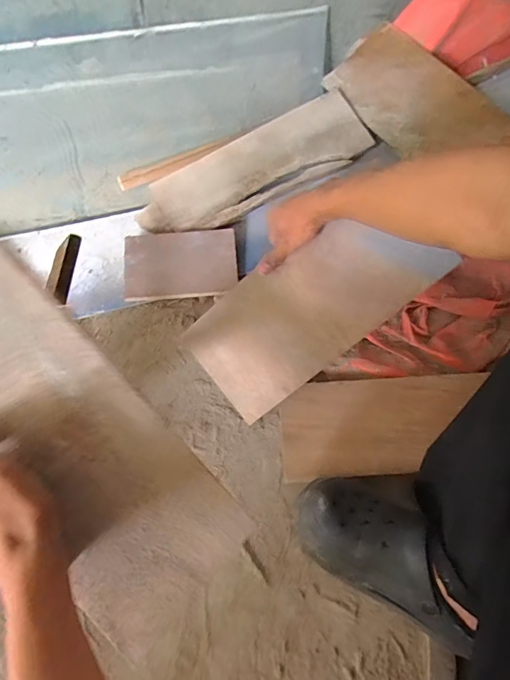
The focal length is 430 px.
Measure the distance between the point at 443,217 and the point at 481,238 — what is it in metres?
0.036

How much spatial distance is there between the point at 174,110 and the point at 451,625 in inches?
36.43

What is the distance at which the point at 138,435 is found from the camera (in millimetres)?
387

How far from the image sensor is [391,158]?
808 millimetres

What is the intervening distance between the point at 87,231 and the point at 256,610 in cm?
71.1

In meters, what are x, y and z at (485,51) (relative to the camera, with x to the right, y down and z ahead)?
(0.512, -0.641, 0.956)

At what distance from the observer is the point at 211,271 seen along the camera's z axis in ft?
2.540

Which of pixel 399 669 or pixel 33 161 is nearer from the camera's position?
pixel 399 669

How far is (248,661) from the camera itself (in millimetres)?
511

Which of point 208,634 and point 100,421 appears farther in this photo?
point 208,634

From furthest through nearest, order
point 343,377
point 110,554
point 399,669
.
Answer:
point 343,377, point 399,669, point 110,554

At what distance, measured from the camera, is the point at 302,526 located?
1.729 feet

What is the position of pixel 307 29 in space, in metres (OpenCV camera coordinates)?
(0.103, -0.609, 0.843)

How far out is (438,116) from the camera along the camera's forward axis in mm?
768

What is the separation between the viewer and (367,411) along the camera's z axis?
0.660 m

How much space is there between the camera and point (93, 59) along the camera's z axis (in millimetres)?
793

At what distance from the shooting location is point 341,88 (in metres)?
0.855

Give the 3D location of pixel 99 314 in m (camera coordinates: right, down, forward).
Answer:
(-0.270, -0.044, 0.748)

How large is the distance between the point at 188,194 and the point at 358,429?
1.754 ft

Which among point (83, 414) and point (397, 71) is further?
point (397, 71)

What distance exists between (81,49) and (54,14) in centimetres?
6.0

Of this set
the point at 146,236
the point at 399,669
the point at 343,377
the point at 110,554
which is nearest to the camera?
the point at 110,554

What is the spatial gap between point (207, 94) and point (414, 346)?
61.6 centimetres
